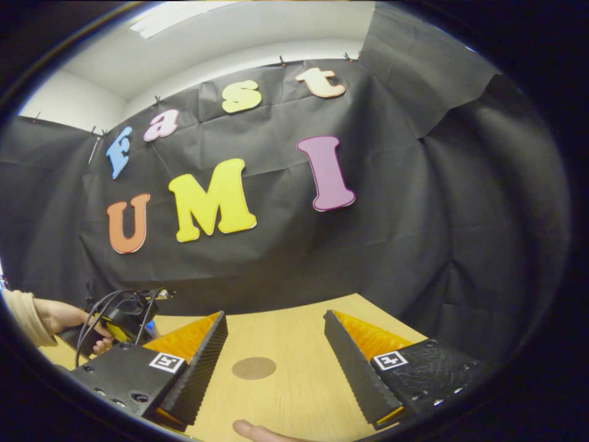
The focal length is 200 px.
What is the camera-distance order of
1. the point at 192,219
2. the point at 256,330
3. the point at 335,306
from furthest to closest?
the point at 192,219 → the point at 335,306 → the point at 256,330

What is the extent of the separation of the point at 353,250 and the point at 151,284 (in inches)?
33.09

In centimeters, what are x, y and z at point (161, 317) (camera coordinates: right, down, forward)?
(-55.6, 46.9, 60.1)

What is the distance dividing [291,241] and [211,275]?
13.29 inches

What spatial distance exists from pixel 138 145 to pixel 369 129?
1150 millimetres

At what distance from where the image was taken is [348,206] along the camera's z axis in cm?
66.1

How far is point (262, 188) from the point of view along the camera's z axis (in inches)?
27.62

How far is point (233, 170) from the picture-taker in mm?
718

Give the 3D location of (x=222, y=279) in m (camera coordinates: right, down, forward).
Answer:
(-0.267, 0.250, 0.674)

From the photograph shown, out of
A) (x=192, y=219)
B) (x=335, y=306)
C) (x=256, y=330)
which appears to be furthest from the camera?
(x=192, y=219)

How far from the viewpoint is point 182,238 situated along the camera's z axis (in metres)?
0.694

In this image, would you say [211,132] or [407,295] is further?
[211,132]

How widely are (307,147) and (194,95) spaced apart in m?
0.783

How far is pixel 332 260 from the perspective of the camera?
66.6 centimetres

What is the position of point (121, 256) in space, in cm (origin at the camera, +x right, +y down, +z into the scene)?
(-82.0, 18.9, 65.8)

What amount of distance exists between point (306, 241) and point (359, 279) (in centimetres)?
24.9

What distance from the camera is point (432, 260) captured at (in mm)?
598

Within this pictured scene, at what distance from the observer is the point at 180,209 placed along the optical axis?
2.329 ft

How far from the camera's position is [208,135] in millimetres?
758

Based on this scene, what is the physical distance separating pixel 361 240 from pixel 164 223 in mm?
777

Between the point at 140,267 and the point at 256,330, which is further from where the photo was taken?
the point at 140,267

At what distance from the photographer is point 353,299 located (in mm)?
600
